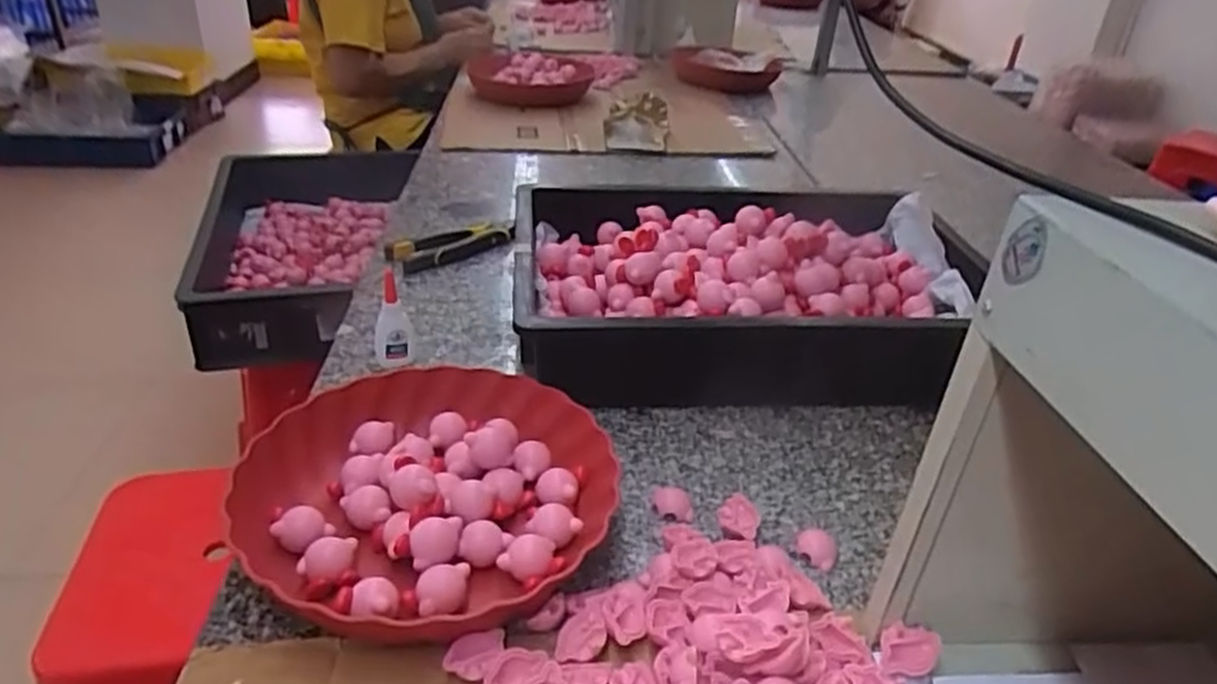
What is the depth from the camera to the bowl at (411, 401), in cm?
52.9
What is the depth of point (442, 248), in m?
0.904
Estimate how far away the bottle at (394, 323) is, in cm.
68.7
